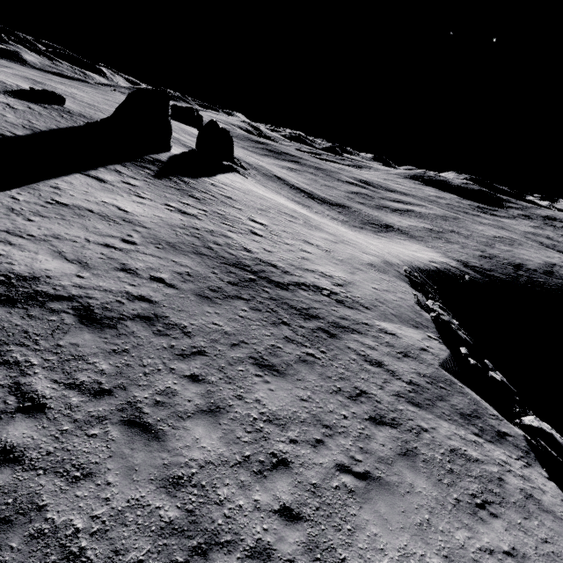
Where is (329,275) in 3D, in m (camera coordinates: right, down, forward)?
(3.09, -0.37, 18.14)

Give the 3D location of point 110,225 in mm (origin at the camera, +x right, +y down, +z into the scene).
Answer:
(-8742, -2854, 14383)

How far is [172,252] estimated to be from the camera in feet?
46.2

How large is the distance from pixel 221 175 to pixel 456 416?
35235 mm

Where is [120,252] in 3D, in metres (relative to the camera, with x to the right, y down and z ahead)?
(-7.19, -1.28, 12.61)

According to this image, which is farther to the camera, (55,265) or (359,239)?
(359,239)

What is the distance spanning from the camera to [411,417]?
969 centimetres

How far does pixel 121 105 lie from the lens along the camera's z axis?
108ft

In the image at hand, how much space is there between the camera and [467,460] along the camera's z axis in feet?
28.9

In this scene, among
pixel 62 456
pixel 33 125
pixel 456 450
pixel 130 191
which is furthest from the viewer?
pixel 33 125

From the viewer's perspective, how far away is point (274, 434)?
766 cm

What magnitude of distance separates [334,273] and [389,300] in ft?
12.7

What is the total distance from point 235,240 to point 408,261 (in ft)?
98.4

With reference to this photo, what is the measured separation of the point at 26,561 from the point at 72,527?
2.03 ft

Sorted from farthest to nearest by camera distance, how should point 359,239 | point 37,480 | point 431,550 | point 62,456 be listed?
1. point 359,239
2. point 431,550
3. point 62,456
4. point 37,480

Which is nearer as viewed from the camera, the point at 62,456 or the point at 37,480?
the point at 37,480

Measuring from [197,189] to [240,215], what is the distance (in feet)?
18.5

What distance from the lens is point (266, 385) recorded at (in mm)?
8977

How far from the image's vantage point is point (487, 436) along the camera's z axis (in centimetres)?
1030

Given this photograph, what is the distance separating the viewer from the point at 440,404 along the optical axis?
1084 centimetres

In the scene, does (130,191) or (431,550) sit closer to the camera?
(431,550)

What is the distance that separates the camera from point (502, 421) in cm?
1131

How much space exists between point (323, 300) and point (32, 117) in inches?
1221
